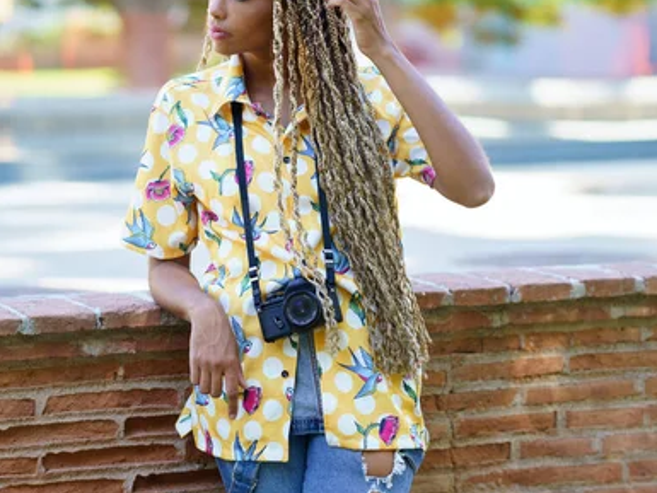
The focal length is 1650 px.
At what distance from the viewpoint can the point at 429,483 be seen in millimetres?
4622

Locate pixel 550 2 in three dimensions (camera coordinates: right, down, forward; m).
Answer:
(1.74, -1.91, 13.03)

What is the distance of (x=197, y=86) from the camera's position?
361cm

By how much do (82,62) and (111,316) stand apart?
26.4ft

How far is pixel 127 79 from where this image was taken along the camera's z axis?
12.1 metres

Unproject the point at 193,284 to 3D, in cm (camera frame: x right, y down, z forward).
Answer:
(-30, 8, 369)

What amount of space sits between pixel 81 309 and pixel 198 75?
0.80m

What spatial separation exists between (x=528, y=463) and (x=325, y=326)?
4.70 ft

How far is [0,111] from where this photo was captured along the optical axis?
11.5 meters

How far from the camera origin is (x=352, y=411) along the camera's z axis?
3.48 metres

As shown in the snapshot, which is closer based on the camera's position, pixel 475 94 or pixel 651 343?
pixel 651 343

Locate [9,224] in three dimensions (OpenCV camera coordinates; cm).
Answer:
(-176, -12, 908)

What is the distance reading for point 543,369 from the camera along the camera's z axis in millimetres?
4697

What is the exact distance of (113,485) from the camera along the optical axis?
4275 millimetres

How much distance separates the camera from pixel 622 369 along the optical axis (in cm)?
479

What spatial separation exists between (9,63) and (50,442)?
7.89 metres

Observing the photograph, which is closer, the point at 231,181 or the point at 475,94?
the point at 231,181

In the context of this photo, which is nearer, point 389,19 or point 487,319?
point 487,319

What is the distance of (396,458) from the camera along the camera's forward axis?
138 inches

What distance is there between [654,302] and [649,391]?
0.86 ft

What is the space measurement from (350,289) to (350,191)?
21 cm

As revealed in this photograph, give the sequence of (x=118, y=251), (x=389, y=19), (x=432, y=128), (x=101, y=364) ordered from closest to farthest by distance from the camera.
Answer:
(x=432, y=128)
(x=101, y=364)
(x=118, y=251)
(x=389, y=19)

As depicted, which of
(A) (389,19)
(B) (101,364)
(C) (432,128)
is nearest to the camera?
(C) (432,128)
